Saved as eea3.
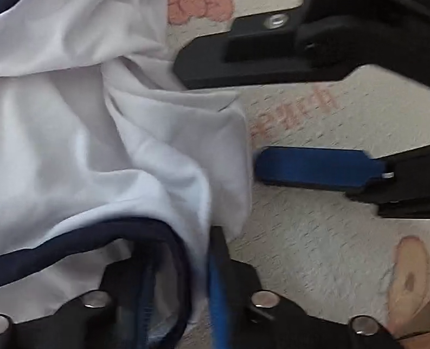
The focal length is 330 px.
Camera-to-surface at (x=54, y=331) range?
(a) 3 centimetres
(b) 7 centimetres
(b)
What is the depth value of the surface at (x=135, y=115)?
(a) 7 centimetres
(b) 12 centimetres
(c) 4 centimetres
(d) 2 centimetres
(b)
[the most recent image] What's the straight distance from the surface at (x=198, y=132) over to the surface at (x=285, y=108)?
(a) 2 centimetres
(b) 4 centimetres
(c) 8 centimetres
(c)
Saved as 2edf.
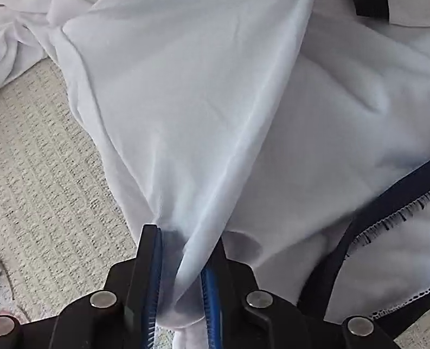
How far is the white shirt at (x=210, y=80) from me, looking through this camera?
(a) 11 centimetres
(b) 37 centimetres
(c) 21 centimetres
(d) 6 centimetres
(a)
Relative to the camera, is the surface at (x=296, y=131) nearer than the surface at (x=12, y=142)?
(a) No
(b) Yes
(b)
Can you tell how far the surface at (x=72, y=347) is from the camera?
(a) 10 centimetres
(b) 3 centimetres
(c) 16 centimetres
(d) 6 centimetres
(d)
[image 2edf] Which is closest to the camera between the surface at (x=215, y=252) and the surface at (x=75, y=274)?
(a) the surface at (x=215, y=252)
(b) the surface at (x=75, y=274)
(a)
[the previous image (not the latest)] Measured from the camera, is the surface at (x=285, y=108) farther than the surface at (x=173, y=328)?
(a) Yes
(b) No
(a)
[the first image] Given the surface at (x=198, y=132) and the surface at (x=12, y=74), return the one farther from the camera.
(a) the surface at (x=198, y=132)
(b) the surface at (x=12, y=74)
(a)
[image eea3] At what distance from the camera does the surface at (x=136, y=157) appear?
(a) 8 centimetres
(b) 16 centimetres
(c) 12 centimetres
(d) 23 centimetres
(c)
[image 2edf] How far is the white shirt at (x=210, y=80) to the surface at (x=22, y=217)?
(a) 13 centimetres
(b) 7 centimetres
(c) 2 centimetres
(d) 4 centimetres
(a)
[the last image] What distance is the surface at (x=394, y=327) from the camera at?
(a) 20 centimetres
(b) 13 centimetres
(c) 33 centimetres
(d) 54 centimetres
(b)
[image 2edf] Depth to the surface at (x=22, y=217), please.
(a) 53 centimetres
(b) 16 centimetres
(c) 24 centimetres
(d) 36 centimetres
(b)
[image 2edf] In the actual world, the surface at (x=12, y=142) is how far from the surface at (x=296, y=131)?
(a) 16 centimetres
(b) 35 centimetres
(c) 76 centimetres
(a)
